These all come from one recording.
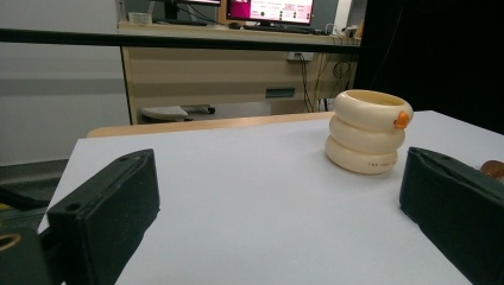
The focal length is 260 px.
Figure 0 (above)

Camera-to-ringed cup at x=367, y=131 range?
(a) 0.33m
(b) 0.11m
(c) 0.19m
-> (a)
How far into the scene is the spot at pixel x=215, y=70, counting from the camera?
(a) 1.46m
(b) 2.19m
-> (a)
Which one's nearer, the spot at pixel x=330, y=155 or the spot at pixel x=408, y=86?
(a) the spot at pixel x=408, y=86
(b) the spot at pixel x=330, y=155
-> (b)
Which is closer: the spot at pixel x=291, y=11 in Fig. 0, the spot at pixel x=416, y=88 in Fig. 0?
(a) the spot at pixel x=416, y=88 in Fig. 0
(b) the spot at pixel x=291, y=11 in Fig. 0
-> (a)
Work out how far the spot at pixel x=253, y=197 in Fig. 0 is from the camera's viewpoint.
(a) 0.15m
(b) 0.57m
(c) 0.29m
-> (c)
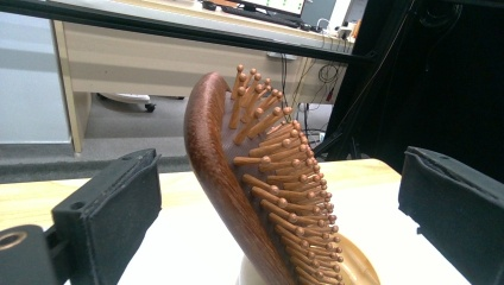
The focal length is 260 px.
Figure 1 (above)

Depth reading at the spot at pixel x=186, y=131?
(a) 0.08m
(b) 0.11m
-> (a)
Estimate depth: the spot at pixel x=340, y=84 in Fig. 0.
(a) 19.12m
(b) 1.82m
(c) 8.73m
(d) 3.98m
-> (b)
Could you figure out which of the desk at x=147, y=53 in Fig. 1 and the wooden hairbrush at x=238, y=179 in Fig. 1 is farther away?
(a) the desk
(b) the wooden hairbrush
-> (a)
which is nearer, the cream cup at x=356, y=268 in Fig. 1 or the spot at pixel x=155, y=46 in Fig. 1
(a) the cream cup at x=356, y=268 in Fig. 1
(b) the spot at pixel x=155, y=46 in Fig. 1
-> (a)
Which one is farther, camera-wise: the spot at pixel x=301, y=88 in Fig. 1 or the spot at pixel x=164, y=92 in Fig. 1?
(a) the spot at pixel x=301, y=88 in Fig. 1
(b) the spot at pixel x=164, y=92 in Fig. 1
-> (a)
